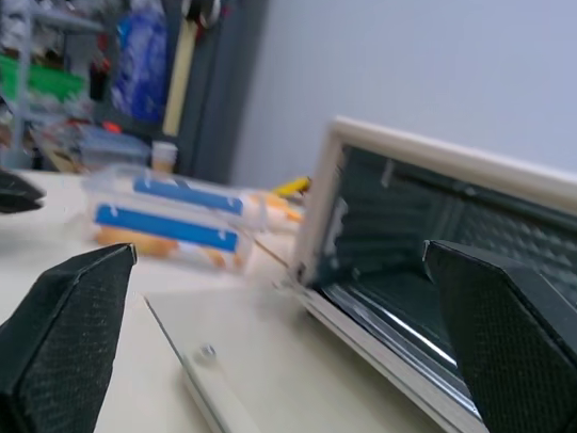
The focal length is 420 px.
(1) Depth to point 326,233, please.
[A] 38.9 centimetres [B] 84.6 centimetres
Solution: [A] 38.9 centimetres
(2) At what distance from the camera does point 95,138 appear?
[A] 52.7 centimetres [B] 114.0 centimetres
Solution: [B] 114.0 centimetres
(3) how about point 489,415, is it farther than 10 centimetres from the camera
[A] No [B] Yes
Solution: [A] No
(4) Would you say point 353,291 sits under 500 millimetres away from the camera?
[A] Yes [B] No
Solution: [A] Yes
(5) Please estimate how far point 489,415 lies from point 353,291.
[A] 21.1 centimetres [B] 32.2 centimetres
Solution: [B] 32.2 centimetres
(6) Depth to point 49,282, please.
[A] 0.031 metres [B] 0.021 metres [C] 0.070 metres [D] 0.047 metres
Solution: [C] 0.070 metres
